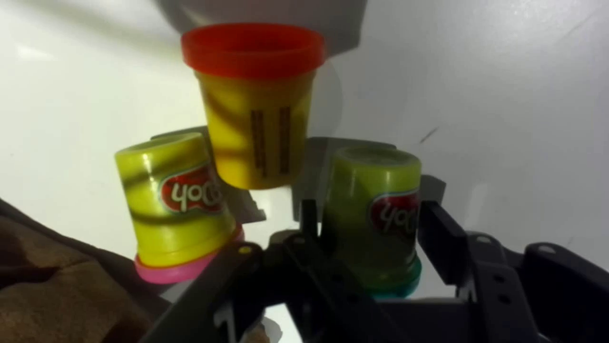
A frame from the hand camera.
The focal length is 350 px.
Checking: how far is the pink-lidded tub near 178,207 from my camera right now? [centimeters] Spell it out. fourteen centimetres
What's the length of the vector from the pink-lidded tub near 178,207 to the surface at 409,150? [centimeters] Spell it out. eleven centimetres
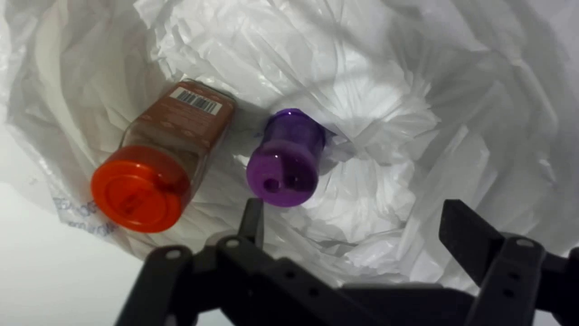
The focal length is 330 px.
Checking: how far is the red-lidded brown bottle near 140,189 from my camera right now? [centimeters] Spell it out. fifteen centimetres
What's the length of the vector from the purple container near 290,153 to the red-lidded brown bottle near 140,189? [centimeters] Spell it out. eight centimetres
